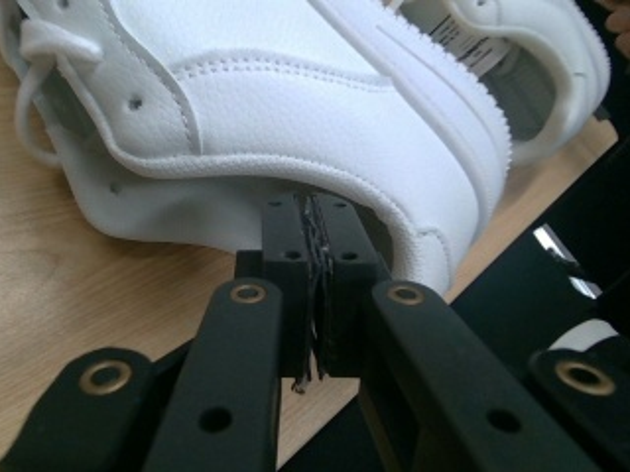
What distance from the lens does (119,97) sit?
95 millimetres

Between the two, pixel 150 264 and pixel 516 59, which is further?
pixel 516 59

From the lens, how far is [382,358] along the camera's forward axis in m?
0.077

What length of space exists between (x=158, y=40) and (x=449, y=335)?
10.0cm

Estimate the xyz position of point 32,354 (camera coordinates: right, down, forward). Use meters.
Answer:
(-0.082, 0.035, 0.116)

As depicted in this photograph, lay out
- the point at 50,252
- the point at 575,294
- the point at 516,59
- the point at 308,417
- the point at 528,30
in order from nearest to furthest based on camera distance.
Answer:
1. the point at 50,252
2. the point at 308,417
3. the point at 528,30
4. the point at 516,59
5. the point at 575,294

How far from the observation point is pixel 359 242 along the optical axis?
9.1 centimetres

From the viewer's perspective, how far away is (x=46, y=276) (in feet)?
0.417

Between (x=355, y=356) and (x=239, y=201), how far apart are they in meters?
0.061

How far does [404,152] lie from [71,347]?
11.6cm

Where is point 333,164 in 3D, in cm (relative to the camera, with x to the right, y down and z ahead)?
(0.4, -1.7, 10.3)

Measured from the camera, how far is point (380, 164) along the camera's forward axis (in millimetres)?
110

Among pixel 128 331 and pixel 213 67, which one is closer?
pixel 213 67

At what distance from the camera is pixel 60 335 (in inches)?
4.81

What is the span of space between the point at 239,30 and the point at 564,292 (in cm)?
35.3

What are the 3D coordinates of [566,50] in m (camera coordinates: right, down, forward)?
(0.152, -0.113, 0.273)

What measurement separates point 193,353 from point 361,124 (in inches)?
3.30

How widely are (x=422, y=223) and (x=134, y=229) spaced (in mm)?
89

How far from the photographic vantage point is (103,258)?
0.459 ft

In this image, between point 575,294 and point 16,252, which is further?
point 575,294

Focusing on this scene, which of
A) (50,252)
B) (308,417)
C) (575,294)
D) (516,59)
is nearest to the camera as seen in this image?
(50,252)

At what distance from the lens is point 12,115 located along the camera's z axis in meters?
0.143

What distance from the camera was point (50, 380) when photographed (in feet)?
0.383
